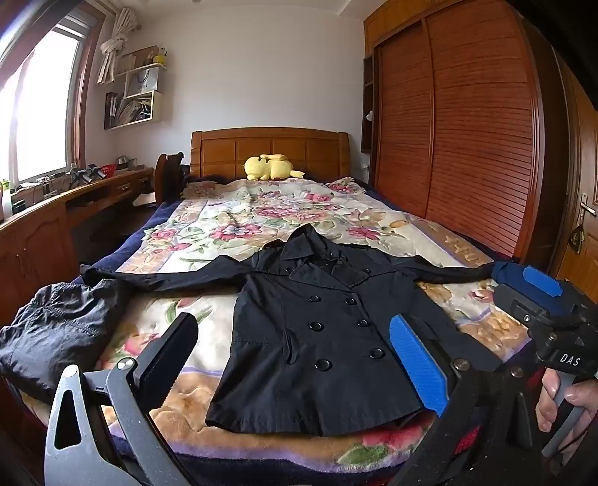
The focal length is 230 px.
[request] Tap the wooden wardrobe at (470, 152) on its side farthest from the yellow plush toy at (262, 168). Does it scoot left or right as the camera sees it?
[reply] Left
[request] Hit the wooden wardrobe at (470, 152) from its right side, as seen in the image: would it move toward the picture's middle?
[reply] Yes
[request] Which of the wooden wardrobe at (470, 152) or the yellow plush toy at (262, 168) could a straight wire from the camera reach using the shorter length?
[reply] The wooden wardrobe
